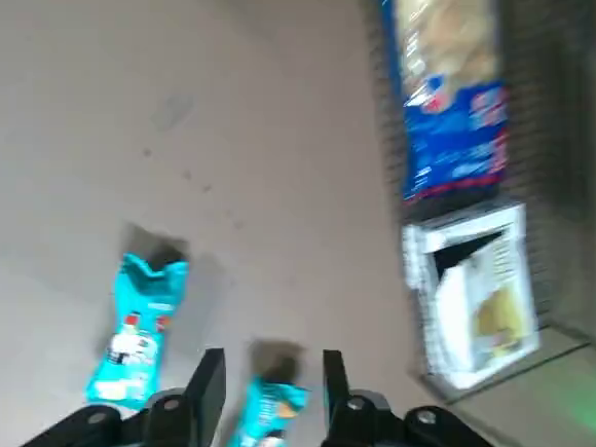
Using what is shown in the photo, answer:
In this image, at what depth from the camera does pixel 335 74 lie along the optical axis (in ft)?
1.148

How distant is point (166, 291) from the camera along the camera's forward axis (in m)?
0.316

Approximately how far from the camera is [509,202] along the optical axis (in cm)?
37.2

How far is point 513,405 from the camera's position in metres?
0.471

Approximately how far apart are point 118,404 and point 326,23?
361 millimetres

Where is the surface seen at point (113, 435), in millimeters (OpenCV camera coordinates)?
(-47, 54, 100)

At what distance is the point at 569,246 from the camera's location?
0.449 meters

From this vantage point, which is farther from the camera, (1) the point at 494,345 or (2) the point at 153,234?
(1) the point at 494,345

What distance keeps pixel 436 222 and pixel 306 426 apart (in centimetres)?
24.4

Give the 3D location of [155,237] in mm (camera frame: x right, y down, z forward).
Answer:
(-120, 12, 336)

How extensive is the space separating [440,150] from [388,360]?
0.223 m

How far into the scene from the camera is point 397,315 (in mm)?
409

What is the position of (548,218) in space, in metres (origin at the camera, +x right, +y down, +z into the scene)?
(0.275, -0.005, 0.435)

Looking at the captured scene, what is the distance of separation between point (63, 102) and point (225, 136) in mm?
124

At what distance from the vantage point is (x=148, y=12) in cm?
30.5

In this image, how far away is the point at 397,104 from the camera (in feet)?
1.125

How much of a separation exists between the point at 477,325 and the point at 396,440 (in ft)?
0.955

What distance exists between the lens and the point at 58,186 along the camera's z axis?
0.309 metres

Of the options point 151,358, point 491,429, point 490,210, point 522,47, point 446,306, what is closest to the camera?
point 151,358

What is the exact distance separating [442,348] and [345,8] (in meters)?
0.314

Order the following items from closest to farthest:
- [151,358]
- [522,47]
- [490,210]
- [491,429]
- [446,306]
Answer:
[151,358] < [446,306] < [490,210] < [522,47] < [491,429]

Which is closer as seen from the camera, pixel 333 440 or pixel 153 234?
pixel 333 440

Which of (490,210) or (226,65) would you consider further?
(490,210)
